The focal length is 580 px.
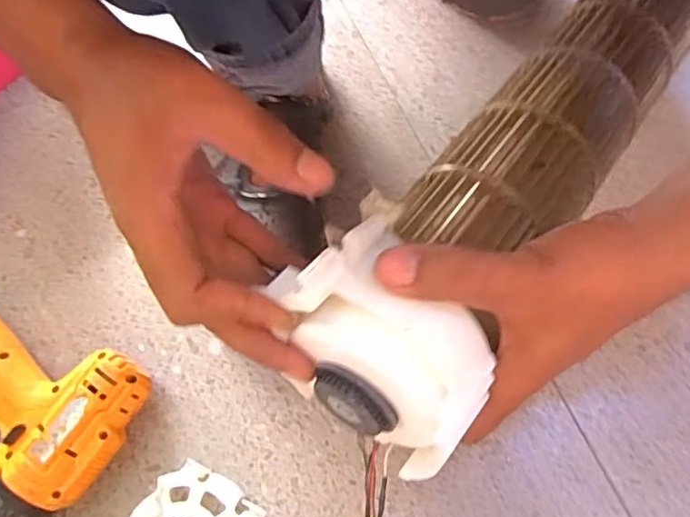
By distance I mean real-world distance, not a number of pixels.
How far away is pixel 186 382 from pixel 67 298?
5.09 inches

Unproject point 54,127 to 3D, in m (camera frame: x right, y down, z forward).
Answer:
(-0.273, -0.121, 0.560)

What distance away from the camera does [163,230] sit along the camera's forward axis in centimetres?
25.2

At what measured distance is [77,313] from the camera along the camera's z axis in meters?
0.482

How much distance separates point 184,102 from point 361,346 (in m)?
0.129

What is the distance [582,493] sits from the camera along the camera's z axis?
0.407 meters

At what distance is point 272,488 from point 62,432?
5.99 inches

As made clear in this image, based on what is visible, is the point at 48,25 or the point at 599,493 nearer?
the point at 48,25

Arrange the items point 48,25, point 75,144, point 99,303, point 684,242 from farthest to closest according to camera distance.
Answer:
point 75,144 → point 99,303 → point 48,25 → point 684,242

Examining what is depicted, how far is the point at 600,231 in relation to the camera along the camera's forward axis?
0.266 metres

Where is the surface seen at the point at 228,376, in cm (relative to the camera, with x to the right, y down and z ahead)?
(-9.3, 9.5, 45.8)

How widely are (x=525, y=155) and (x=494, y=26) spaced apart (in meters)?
0.317

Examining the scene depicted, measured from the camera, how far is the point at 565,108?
1.118ft

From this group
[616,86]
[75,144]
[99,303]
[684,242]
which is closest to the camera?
[684,242]

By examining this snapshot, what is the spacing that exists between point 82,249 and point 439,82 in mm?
361

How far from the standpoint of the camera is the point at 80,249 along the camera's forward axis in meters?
0.508

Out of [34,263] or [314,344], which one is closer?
[314,344]

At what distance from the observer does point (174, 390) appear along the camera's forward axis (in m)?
0.455

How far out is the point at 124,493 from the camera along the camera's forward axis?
16.69 inches

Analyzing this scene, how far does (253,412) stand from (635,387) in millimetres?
296

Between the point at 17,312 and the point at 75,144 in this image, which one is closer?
the point at 17,312

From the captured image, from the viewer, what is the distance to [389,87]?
56.7 cm

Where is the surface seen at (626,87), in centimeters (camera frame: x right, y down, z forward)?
(17.3, -10.4, 36.4)
